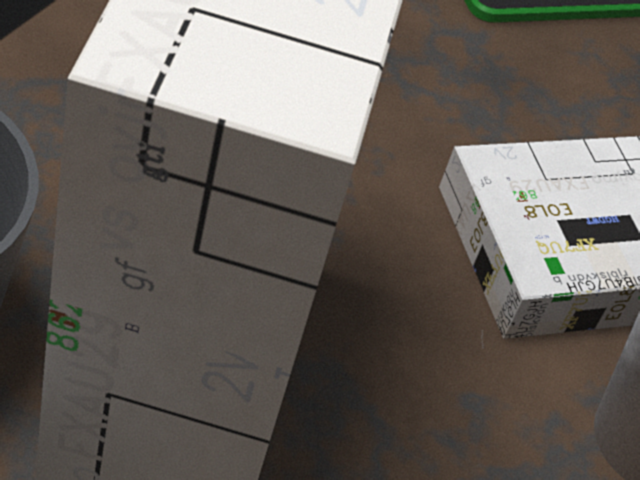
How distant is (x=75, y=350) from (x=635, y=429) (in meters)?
0.221

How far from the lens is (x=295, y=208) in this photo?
0.281 m

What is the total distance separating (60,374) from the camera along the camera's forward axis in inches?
13.40

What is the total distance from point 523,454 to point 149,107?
26.4 centimetres

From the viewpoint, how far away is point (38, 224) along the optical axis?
514 mm

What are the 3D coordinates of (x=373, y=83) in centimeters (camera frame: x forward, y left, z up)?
(28.4, -1.1, 3.3)

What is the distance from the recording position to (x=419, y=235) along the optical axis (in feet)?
1.800

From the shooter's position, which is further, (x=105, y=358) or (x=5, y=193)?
(x=5, y=193)

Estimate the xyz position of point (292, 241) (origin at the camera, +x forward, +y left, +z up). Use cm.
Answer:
(28.8, 0.6, 0.0)

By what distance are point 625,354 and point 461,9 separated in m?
0.238

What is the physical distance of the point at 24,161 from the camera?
42.8 centimetres

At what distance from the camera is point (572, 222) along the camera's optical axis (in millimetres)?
534

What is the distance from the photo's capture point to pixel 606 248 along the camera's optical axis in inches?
20.79

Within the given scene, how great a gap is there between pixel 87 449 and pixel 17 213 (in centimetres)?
10.1

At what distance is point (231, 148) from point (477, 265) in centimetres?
27.9

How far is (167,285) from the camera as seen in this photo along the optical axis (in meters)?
0.307

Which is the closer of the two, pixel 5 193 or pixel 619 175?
pixel 5 193

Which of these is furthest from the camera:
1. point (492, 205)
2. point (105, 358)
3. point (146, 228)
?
point (492, 205)

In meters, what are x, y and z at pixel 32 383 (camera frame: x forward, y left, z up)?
(0.467, 0.098, -0.049)

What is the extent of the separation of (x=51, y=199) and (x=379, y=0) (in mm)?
251

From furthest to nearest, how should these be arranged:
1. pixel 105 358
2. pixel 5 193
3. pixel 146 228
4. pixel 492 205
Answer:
pixel 492 205 > pixel 5 193 > pixel 105 358 > pixel 146 228

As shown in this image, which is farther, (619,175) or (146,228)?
(619,175)

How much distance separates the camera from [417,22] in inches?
25.16
